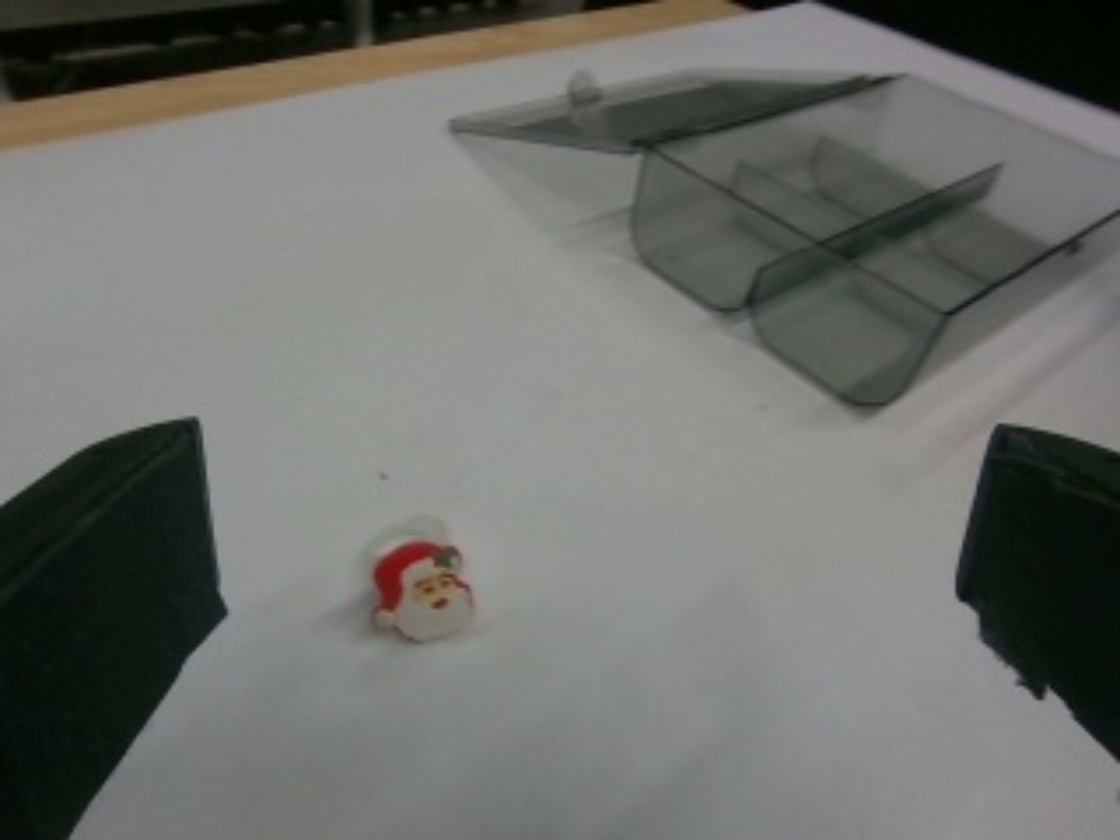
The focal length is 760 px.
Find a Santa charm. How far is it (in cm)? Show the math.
Position in the image: (425, 607)
Opposite edges: (377, 581), (461, 577)
Apparent span = sqrt((461 - 377)**2 + (581 - 577)**2) = 84 px
Physical span ~ 1.9 cm
Distance from the camera = focal length * physical span / apparent span = 760 * 1.9 / 84 = 17.2 cm
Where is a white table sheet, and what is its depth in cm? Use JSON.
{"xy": [320, 274], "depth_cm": 27.8}
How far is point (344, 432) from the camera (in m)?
0.223
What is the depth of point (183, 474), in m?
0.078
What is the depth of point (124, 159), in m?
0.325
